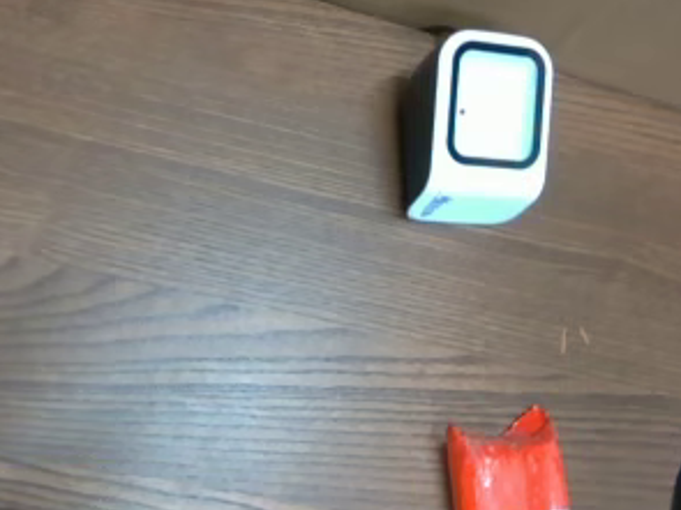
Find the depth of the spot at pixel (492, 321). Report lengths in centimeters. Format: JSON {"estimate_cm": 57.4}
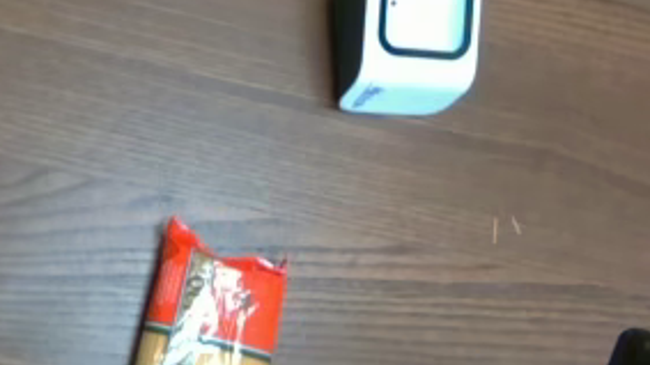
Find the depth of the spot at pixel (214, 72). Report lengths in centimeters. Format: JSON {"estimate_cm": 53.6}
